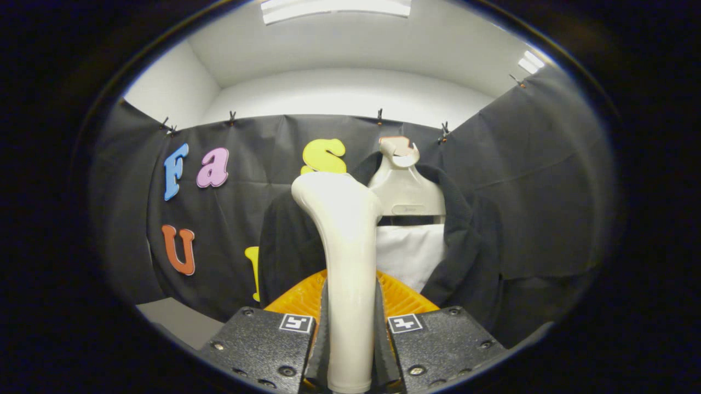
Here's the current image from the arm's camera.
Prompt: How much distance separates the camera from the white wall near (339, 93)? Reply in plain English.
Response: It's roughly 78.9 cm from the lens.

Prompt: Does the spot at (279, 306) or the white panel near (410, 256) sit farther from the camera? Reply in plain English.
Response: The white panel near (410, 256) sits farther back.

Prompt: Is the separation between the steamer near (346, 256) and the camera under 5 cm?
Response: nope

